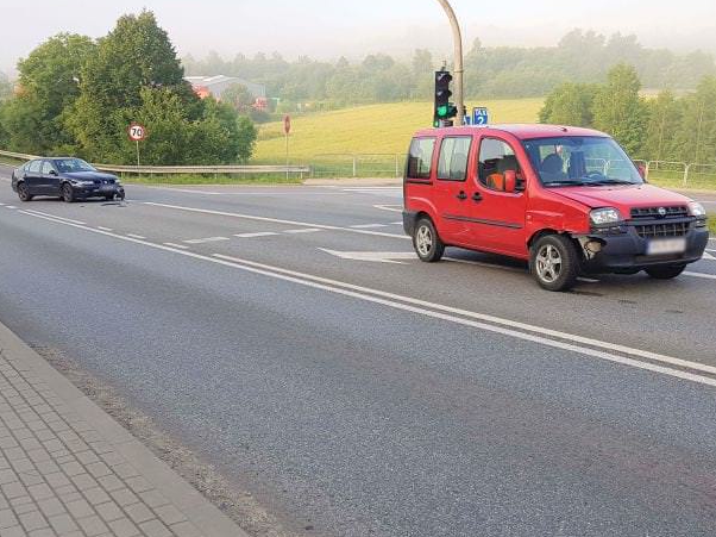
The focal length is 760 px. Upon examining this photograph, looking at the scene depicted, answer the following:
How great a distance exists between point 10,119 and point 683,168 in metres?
60.5

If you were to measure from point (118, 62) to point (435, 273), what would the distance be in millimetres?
57984

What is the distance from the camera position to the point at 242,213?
70.0 ft

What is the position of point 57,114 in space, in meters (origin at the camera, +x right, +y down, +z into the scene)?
(-28.75, -14.67, 73.28)

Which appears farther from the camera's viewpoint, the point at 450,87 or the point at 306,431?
the point at 450,87

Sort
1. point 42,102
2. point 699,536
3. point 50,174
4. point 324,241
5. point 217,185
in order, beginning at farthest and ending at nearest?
1. point 42,102
2. point 217,185
3. point 50,174
4. point 324,241
5. point 699,536

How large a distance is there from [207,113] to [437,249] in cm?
5685

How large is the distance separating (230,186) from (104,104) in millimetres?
30656

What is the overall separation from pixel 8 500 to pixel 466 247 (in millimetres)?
8197

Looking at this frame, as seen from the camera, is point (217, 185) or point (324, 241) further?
point (217, 185)

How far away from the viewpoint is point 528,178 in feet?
32.5

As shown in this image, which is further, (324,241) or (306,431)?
(324,241)

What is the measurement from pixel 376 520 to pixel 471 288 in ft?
20.3

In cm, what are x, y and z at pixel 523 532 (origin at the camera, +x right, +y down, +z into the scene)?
(81, 129, 369)

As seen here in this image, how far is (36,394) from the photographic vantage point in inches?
224

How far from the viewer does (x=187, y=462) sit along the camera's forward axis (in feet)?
15.2

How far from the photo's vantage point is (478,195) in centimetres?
1067

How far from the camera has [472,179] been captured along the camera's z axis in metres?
10.8

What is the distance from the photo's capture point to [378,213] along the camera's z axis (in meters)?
21.0

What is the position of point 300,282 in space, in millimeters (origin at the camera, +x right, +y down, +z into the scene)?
(-791, 197, 10432)

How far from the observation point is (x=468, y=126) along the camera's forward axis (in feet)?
36.7

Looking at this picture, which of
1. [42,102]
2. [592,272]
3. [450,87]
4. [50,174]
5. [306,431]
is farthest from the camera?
[42,102]

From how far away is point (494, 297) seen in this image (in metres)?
9.26
